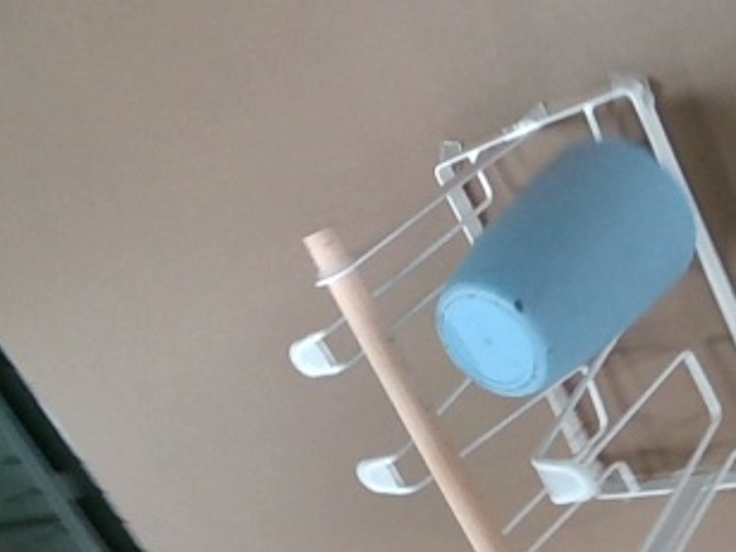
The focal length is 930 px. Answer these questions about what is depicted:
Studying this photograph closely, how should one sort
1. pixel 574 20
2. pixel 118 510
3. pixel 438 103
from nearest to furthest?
pixel 574 20 → pixel 438 103 → pixel 118 510

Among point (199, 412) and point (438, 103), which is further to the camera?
point (199, 412)

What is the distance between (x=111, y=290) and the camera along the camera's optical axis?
0.797 metres

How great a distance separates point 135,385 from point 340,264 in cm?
53.6

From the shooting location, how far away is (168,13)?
0.611 m

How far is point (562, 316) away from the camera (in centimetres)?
33.8

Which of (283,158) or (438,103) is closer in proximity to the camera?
(438,103)

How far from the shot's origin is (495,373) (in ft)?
1.170

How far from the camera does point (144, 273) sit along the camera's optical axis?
758mm

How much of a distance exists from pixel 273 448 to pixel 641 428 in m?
0.341

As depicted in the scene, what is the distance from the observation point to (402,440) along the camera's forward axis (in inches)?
26.28

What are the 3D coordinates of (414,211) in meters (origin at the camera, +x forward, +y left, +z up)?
(0.562, -0.029, 0.038)

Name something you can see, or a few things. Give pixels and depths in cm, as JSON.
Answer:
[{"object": "light-blue cup", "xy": [565, 271], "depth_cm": 34.5}]

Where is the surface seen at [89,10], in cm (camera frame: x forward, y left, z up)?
(65.6, 18.5, 17.7)

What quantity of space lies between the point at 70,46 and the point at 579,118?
0.392m

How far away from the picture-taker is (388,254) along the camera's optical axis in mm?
590

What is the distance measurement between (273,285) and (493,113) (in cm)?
24.1

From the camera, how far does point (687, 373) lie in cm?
49.1
